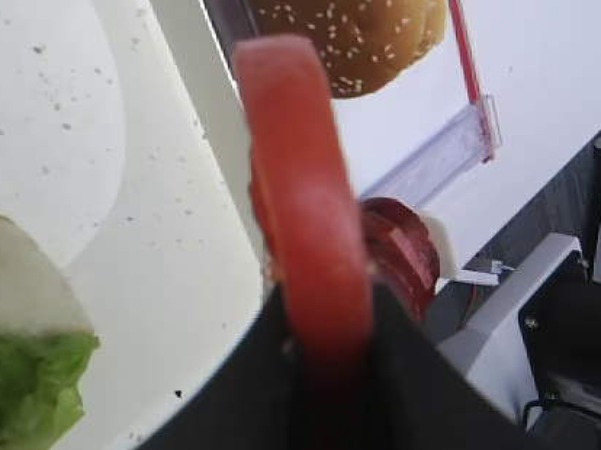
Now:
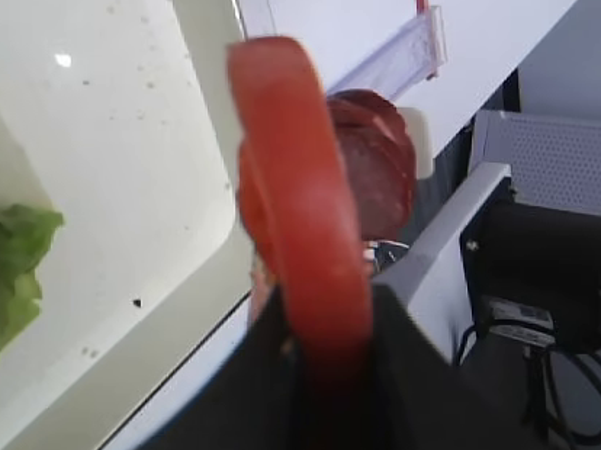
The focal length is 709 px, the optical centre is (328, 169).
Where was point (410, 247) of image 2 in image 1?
[466, 324]
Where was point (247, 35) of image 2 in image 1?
hidden
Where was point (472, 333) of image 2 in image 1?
[536, 405]
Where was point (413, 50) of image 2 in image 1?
[463, 139]
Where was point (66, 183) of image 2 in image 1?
[112, 301]
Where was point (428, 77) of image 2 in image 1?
[484, 160]
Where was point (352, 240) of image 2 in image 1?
moved
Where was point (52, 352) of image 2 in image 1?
[103, 438]
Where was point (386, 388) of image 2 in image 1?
on the gripper
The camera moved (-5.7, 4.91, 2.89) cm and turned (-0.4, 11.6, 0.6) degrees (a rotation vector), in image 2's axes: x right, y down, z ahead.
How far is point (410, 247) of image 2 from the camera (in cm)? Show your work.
Same point in image 1: (466, 324)
Lens distortion: small
With the camera's turn undone = (466, 324) rotated by (0.4, -11.6, -0.6) degrees = (322, 315)
Disparity in x = 322 - 410 = -88 px
Pixels from centre = 322 - 328 = -6 px
Depth = (focal length * move right - pixels from centre * move ahead) / disparity = (709 * (-5.7) - (-6) * 2.89) / (-88) = (-4041.3 - (-17.34)) / (-88) = -4023.96 / (-88) = 45.7 cm
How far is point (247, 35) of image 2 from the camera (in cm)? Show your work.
Same point in image 1: hidden, so can't triangulate
Depth by eye: about 26.9 cm
